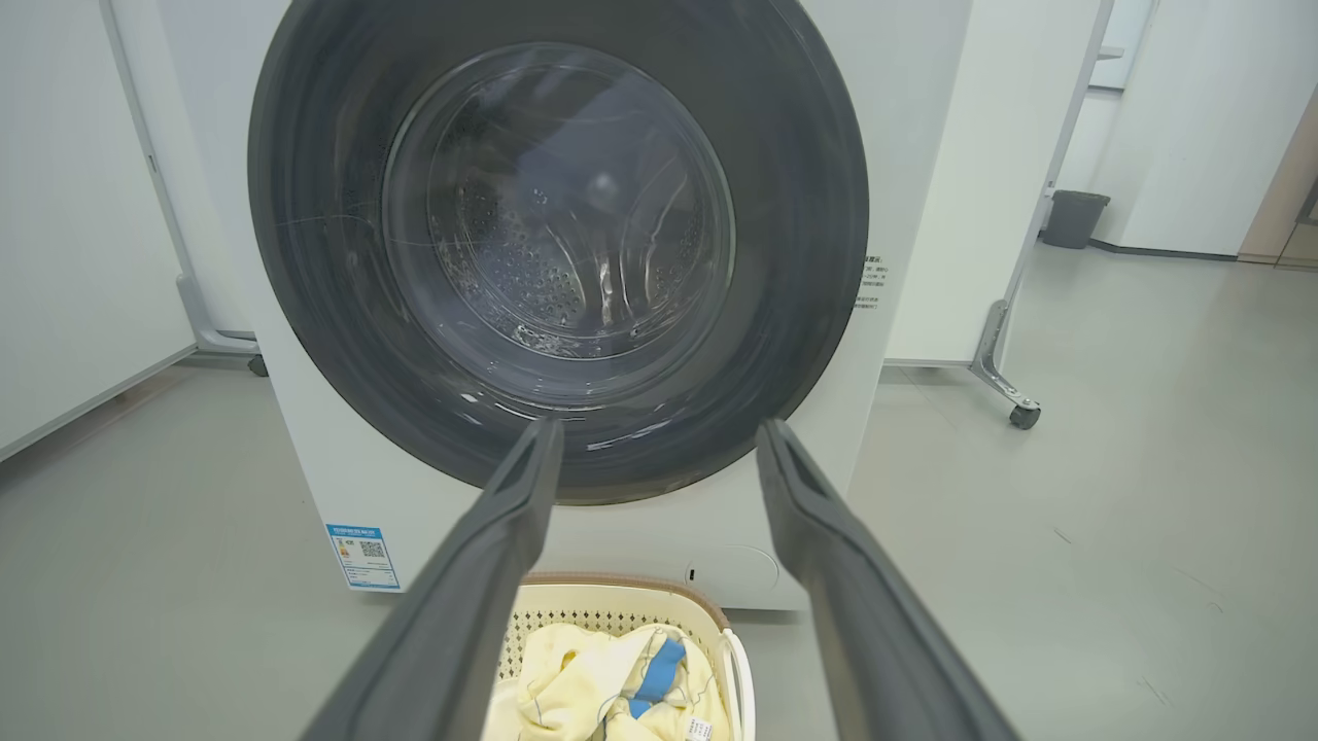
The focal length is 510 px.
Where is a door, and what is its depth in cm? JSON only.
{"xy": [813, 257], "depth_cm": 38.6}
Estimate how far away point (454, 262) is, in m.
0.47
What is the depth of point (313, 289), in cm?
42.0
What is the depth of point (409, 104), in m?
0.38
